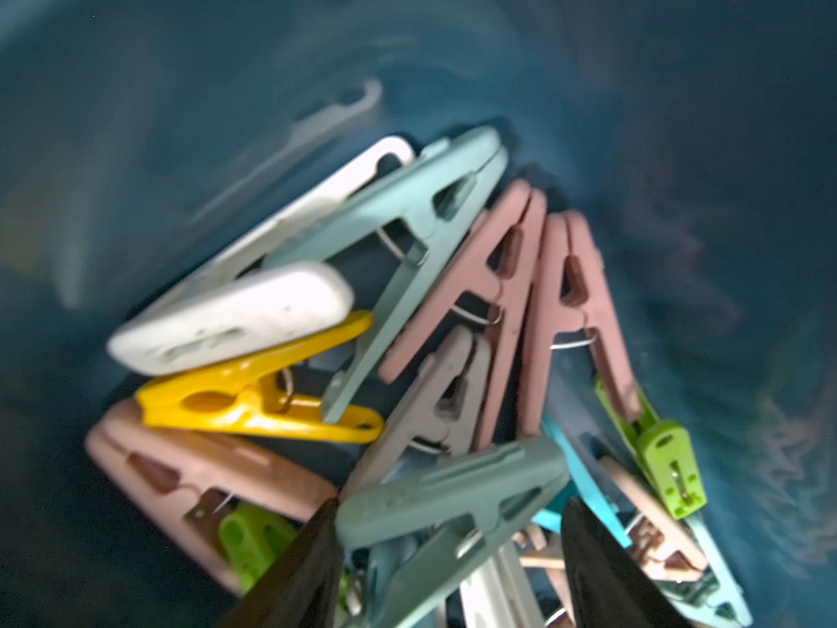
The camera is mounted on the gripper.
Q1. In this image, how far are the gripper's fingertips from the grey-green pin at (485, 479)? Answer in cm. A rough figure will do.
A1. roughly 2cm

